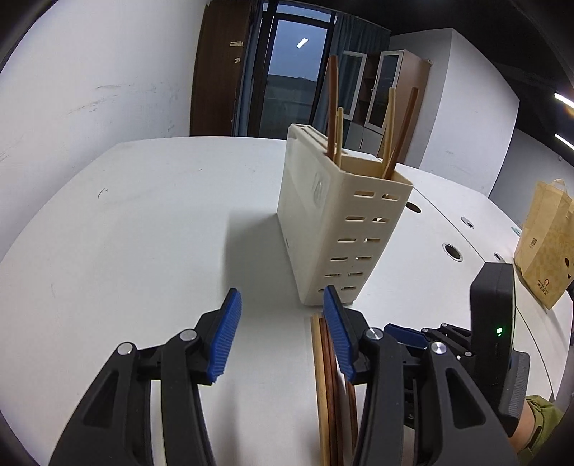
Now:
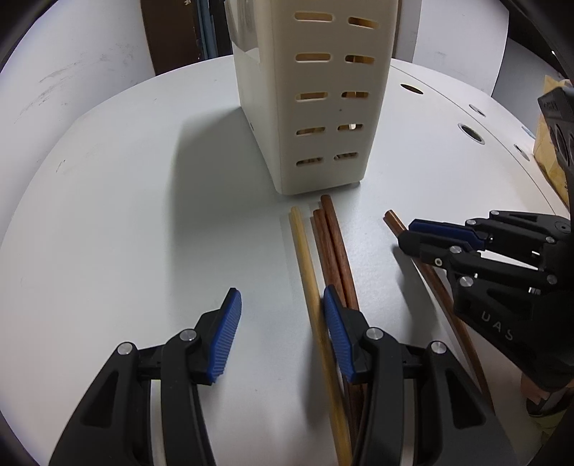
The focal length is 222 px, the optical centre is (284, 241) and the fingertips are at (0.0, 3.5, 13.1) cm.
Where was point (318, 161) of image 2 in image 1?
[337, 276]
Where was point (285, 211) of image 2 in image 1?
[305, 315]
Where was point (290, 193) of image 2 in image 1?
[308, 304]
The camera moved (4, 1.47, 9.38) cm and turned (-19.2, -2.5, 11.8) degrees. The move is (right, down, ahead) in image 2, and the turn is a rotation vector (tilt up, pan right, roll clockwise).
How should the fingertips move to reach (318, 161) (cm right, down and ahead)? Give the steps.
Match in image 1: (337, 276)
Lens distortion: too large to triangulate
Estimated depth ≈ 14.4 cm
Right of the camera ≈ 2.3 cm
Down from the camera ≈ -5.5 cm
From the fingertips = (right, down, depth) - fingertips = (2.3, -5.5, 14.4) - (0.0, 3.5, 13.1) = (2.3, -9.0, 1.3) cm
Between the fingers? no
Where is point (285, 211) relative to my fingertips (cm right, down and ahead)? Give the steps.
Match in image 1: (305, 315)
Lens distortion: too large to triangulate
Estimated depth ≈ 16.3 cm
Right of the camera = (x - centre x) × depth / focal length = (285 - 284) × 16.3 / 222 = 0.1 cm
Down from the camera = (y - centre y) × depth / focal length = (211 - 241) × 16.3 / 222 = -2.2 cm
From the fingertips = (right, down, depth) - fingertips = (0.1, -2.2, 16.3) - (0.0, 3.5, 13.1) = (0.1, -5.7, 3.2) cm
Between the fingers? no
